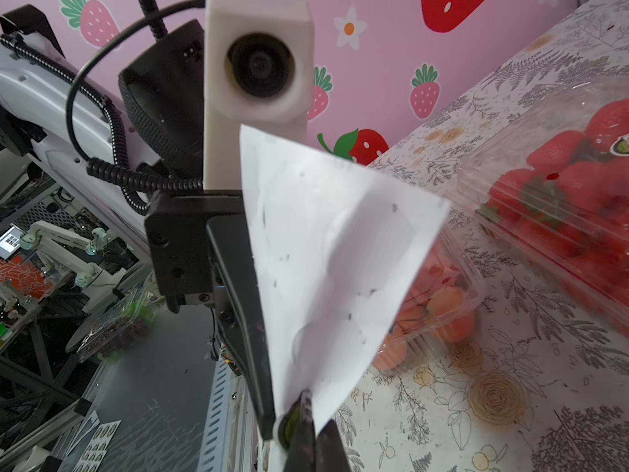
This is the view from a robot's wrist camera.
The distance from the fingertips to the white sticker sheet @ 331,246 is 6.3 cm.
